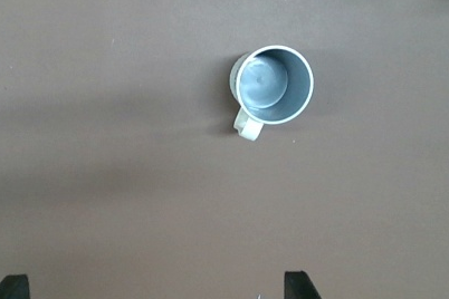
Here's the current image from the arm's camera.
L/R of the cup at (271, 78) w.r.t. gripper: Right.
fingertip approach distance the cup at (271, 78): 39 cm.
Up or down in image to aim the fingers at the cup at (271, 78): Up.
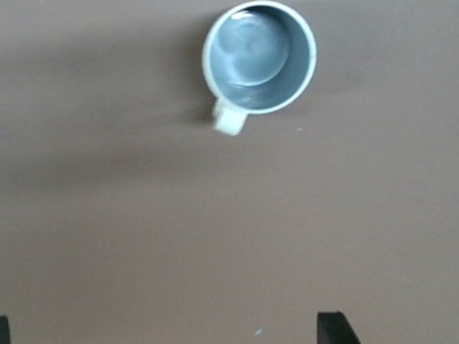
L/R of the cup at (260, 45) w.r.t. gripper: Right.
fingertip approach distance the cup at (260, 45): 32 cm.
Up or down in image to aim the fingers at the cup at (260, 45): Up.
